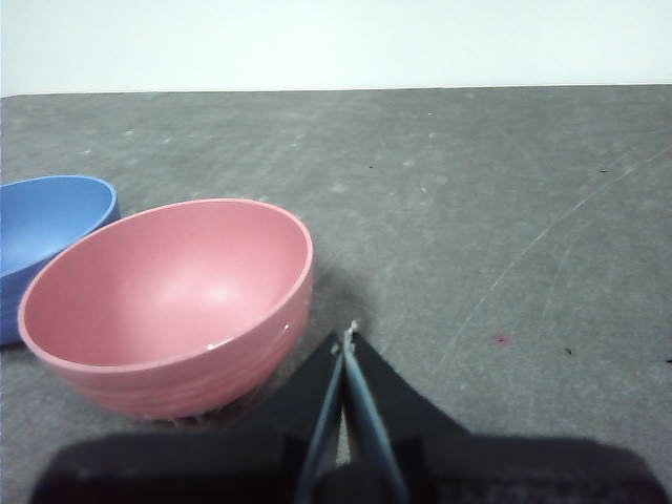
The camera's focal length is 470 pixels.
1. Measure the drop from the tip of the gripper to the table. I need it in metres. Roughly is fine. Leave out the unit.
0.12
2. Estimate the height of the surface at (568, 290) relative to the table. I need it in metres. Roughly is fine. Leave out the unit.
0.00
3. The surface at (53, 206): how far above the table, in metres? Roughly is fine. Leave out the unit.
0.05
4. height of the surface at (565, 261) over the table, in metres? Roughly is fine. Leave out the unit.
0.00
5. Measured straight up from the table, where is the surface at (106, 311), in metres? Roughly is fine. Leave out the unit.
0.04
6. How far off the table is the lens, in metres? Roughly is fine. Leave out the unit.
0.21
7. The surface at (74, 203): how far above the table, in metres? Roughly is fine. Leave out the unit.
0.05
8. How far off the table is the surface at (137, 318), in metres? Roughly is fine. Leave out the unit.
0.03
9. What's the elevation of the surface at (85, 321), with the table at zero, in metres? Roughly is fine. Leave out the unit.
0.05
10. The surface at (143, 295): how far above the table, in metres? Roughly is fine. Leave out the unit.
0.03
